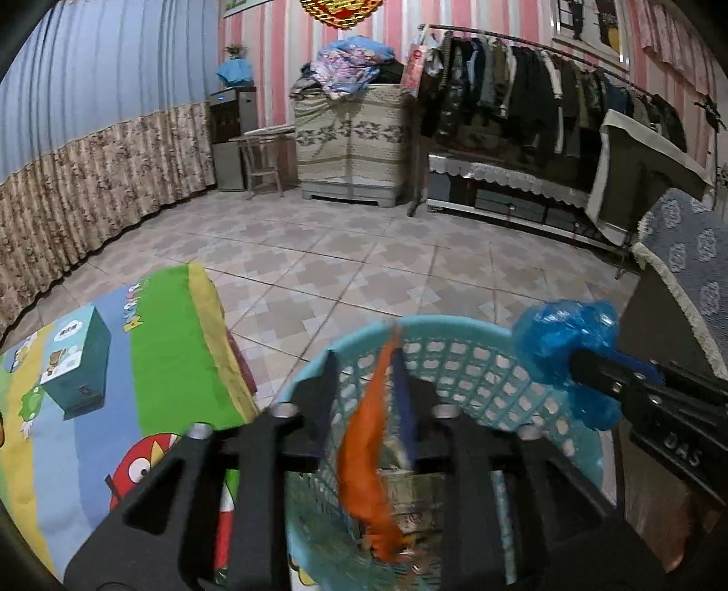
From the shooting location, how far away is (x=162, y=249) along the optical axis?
1.466m

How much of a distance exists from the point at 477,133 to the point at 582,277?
49.37 inches

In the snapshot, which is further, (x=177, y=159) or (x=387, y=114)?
(x=177, y=159)

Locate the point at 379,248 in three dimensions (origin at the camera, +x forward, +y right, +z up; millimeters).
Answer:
(1420, 81, 208)

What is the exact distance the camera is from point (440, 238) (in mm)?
1535

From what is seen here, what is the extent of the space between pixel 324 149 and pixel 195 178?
1.473 meters

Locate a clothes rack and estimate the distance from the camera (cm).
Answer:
(546,91), 104.4 cm

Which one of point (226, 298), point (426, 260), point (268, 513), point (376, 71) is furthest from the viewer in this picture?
point (376, 71)

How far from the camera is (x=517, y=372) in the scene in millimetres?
233

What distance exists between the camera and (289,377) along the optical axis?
78.1 cm

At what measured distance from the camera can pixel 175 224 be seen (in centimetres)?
178.5

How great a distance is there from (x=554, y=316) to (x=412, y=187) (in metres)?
2.044

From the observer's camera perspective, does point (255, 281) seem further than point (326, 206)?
No

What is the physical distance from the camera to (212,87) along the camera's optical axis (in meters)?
1.971

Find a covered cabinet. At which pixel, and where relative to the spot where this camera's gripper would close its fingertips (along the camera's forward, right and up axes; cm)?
(351, 141), offset (155.5, -8.3, 101.6)

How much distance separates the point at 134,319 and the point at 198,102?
2.808 m

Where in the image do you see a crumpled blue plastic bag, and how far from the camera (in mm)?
[564,337], 127 mm

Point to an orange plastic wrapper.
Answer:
(369, 455)

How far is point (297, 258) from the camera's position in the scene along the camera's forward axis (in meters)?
1.335

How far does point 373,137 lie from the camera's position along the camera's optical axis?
1632 millimetres

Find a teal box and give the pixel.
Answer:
(78, 359)

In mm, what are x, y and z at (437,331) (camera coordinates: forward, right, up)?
(251, 68, -38)

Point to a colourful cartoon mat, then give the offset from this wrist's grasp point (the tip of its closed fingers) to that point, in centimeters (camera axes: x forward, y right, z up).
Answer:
(137,387), offset (5.7, -21.2, -5.7)
